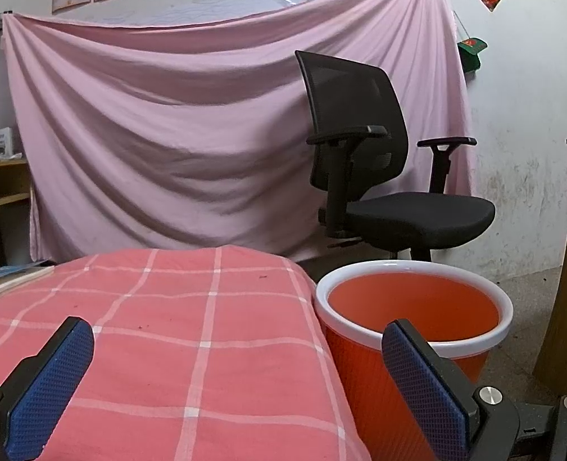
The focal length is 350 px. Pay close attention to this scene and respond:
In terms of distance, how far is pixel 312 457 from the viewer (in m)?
0.178

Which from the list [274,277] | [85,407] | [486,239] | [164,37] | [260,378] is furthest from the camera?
[486,239]

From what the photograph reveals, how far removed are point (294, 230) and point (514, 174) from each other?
117.4cm

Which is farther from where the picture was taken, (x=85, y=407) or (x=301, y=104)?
(x=301, y=104)

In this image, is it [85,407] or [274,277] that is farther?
[274,277]

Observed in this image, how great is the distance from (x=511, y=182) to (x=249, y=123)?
4.270ft

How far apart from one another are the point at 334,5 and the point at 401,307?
46.43 inches

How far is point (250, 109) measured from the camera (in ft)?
3.915

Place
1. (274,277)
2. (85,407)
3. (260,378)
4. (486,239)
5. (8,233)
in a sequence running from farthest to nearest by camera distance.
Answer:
(486,239)
(8,233)
(274,277)
(260,378)
(85,407)

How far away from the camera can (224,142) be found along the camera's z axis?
1.174m

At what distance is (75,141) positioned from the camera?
106.7 centimetres

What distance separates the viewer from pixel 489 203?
969 millimetres

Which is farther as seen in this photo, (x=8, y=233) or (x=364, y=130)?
(x=8, y=233)

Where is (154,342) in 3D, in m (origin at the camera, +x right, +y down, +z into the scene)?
(-0.112, 0.101, 0.281)

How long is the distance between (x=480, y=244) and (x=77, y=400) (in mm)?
1709

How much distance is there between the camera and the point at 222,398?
0.713 feet

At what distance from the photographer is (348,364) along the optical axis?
1.210 ft

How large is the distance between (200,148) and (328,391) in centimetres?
104.9

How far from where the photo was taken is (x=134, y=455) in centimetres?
15.3

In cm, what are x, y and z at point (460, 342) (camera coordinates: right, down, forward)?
(18.3, 11.3, 30.6)

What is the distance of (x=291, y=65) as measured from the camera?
1.175 m

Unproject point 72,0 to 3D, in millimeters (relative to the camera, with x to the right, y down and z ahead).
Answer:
(-852, -984, 1014)

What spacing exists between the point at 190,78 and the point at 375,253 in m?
0.989
